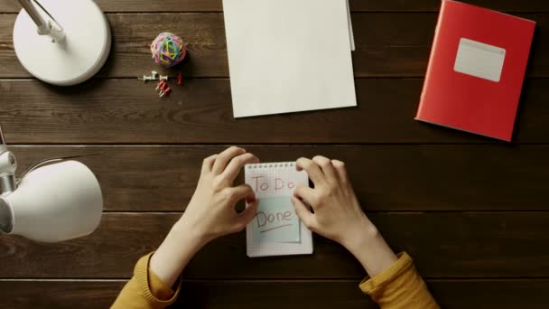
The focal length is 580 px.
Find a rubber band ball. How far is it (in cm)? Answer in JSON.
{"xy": [168, 50], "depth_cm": 84.8}
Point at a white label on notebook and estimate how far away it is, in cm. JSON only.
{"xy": [479, 60], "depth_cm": 88.9}
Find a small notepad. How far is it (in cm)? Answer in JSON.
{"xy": [276, 211], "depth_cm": 87.5}
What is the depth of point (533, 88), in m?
0.899
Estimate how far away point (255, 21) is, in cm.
89.7
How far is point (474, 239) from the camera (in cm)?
88.5
